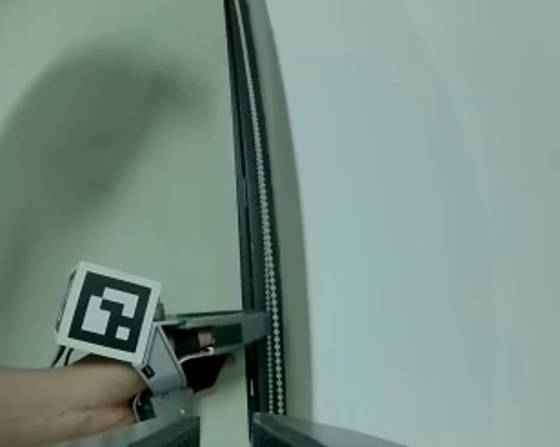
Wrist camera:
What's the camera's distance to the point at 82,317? I'd say 5.7 inches.
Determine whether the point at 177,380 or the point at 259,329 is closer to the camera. I'd say the point at 177,380.
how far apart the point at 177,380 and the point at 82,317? They're about 3.2 inches apart.
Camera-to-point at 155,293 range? Somewhere near 6.9 inches.
